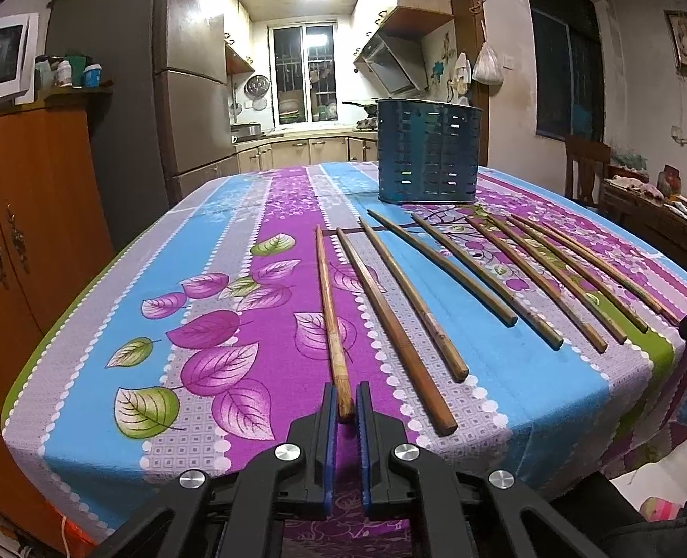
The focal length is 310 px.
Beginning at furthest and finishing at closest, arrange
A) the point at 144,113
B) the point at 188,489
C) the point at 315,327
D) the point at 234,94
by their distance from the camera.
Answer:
the point at 234,94
the point at 144,113
the point at 315,327
the point at 188,489

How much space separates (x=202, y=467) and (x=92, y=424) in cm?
7.7

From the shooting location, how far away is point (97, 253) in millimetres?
719

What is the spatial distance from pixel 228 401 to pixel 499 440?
124mm

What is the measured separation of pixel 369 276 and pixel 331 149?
315.5 centimetres

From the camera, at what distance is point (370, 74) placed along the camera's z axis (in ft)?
9.468

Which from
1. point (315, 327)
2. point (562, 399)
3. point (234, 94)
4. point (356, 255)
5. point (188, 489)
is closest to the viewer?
point (188, 489)

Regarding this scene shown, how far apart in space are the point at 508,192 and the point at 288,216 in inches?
16.32

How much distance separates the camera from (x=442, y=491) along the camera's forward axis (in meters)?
0.057

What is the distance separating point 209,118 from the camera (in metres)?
1.004

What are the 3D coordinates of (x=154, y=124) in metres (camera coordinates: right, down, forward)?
(-0.568, -0.488, 0.737)

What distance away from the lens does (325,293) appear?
208 mm

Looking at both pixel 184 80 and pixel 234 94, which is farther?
pixel 234 94

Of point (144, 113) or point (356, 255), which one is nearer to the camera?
point (356, 255)

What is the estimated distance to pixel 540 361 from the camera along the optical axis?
0.142 meters

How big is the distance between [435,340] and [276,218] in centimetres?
27.1

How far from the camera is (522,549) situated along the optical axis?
35mm

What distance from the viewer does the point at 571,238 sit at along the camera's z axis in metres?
0.308

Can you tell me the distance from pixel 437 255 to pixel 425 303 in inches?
2.80

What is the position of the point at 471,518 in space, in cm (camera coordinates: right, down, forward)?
(3.2, 5.9, 5.6)

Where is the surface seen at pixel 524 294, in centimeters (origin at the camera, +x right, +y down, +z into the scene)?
(13.4, 0.8, 20.3)

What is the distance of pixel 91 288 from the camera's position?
0.815 feet
